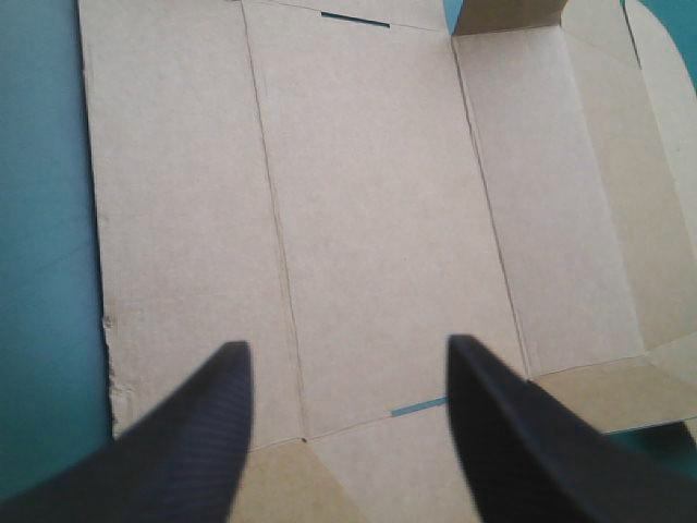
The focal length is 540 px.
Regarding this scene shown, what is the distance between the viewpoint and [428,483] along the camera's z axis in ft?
1.09

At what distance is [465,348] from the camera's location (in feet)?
0.35

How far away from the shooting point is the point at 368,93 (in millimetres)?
391

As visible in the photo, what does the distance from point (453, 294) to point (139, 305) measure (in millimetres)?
207

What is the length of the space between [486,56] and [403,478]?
323 millimetres

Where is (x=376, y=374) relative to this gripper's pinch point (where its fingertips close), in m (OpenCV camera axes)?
(0.018, 0.055, 0.214)

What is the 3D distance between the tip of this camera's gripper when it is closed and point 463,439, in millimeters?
27

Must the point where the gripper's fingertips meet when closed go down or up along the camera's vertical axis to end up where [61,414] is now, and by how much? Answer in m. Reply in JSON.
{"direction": "down", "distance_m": 0.052}

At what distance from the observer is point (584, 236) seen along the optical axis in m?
0.43

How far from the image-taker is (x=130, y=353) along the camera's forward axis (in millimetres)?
271

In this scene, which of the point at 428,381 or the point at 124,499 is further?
the point at 428,381

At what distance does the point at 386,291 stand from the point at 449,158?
0.12 metres

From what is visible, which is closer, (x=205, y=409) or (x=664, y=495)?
(x=664, y=495)

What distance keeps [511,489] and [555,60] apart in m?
0.45

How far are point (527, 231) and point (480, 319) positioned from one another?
0.08 metres

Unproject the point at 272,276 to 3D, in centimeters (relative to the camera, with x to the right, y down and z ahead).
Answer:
(-4.2, 2.5, 31.8)

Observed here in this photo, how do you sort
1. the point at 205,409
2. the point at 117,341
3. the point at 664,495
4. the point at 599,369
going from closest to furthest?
the point at 664,495 → the point at 205,409 → the point at 117,341 → the point at 599,369

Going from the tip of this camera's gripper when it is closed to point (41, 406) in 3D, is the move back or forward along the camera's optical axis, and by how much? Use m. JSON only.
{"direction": "forward", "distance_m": 0.129}

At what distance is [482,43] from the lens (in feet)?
1.45

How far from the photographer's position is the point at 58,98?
0.947 feet

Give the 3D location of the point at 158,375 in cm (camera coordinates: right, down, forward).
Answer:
(-9.4, 7.1, 27.4)

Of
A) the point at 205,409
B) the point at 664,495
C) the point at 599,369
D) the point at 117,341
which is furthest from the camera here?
the point at 599,369

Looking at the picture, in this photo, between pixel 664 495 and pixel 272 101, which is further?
pixel 272 101

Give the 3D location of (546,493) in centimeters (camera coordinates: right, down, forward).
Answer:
(2.5, 3.2, 6.8)

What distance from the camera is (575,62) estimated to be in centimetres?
45.9

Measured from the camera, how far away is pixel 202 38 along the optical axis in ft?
1.11

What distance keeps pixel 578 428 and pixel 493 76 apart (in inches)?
15.78
